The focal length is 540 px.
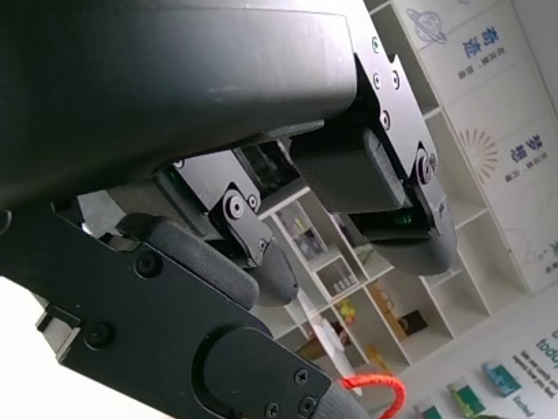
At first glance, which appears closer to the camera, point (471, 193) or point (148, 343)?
point (148, 343)

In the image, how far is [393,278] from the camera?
3.952 metres

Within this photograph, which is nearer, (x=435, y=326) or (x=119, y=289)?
(x=119, y=289)

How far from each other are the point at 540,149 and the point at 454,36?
0.958 m

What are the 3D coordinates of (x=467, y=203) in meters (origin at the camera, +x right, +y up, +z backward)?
(1.325, 0.047, -3.717)

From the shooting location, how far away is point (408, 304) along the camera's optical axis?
4027mm

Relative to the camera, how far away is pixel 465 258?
3828 millimetres

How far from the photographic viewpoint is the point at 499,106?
3387 millimetres

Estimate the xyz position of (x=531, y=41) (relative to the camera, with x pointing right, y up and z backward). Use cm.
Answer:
(155.9, 104.3, -327.0)

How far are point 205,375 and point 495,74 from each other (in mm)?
3625

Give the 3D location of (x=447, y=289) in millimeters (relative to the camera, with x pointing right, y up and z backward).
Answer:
(1267, -599, -3927)

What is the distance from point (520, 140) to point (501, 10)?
2.669ft

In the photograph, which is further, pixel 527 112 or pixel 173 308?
pixel 527 112

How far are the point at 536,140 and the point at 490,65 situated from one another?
1.969ft

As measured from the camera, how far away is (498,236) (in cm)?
362.5

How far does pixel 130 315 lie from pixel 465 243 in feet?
12.978

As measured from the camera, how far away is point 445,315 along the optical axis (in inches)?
156.22

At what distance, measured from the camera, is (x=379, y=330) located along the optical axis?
13.065 feet

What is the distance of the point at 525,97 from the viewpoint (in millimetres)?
3384

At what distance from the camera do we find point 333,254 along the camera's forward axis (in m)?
3.692
